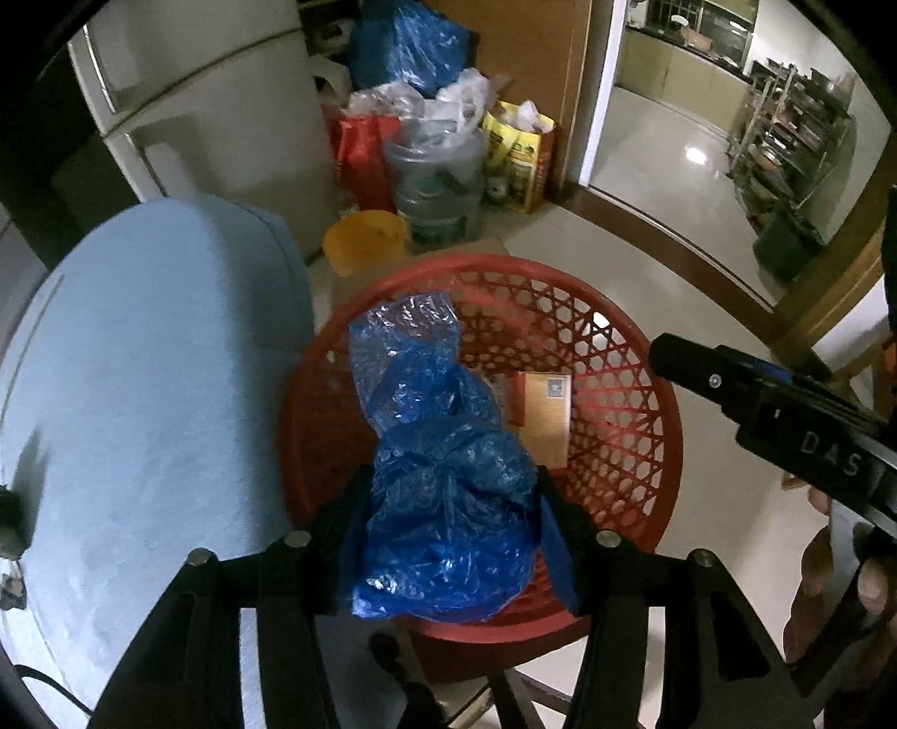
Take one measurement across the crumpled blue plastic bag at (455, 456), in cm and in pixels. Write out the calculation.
True size ≈ 4.9 cm
Edge pixels: (373, 457), (529, 456)
Apparent size = √((529 − 373)² + (457 − 456)²) = 156 px
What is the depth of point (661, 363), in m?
0.12
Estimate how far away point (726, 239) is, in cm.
107.6
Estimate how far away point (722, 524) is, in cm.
59.6
